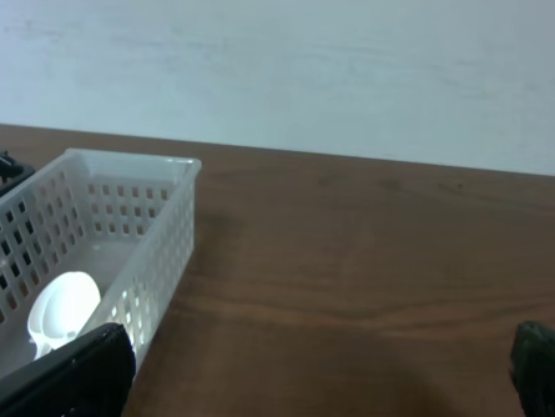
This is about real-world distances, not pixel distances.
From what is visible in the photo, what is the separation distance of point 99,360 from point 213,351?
0.762ft

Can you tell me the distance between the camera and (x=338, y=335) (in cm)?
32.1

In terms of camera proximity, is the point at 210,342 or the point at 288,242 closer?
the point at 210,342

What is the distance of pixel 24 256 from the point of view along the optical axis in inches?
13.70

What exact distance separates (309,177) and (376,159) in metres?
0.129

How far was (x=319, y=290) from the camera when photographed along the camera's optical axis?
366mm

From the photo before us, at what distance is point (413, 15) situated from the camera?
507 millimetres

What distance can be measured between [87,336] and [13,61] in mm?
672

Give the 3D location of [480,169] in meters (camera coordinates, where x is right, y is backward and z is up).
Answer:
(0.315, -0.600, 0.061)

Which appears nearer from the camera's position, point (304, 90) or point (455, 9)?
point (455, 9)

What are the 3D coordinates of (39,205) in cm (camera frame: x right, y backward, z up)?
(-19.6, -35.3, 0.3)

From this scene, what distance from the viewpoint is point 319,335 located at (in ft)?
1.054

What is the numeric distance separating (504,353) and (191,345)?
0.803 ft

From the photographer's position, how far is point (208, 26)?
0.551 m

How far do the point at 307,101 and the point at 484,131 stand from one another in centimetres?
26.6

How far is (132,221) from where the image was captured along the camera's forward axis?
400mm

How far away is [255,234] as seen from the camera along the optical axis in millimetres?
440

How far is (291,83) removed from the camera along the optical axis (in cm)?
57.6

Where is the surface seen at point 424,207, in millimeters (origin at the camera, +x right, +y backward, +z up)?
(187, -497, 1)

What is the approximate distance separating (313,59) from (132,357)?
0.519m

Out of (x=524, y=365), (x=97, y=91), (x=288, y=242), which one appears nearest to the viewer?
(x=524, y=365)

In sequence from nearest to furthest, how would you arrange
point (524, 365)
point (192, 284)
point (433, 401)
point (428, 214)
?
1. point (524, 365)
2. point (433, 401)
3. point (192, 284)
4. point (428, 214)

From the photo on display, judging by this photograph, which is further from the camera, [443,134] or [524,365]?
[443,134]
